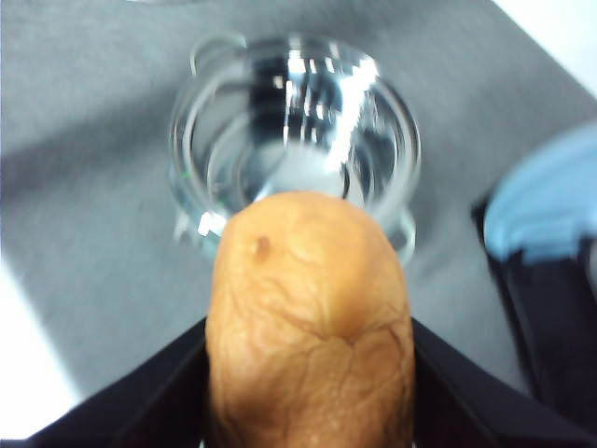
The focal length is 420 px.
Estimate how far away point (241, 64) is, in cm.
42.9
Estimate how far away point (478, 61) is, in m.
0.630
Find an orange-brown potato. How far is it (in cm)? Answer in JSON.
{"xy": [312, 354], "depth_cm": 8.1}
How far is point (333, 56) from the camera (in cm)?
43.0
